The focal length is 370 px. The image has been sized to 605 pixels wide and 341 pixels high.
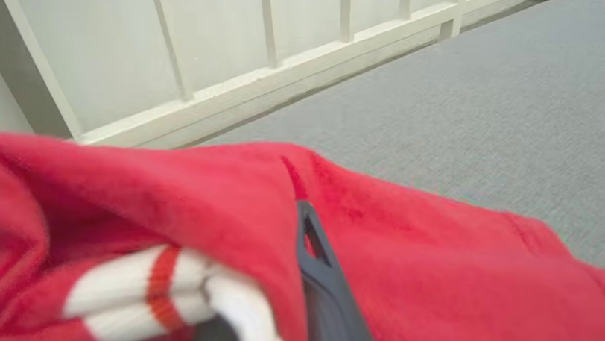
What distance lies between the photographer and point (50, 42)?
1.940 feet

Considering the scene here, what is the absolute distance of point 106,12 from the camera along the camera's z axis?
0.63 metres

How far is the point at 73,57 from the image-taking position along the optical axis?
0.58m

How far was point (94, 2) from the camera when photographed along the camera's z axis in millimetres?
612

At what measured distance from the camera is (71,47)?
597 millimetres
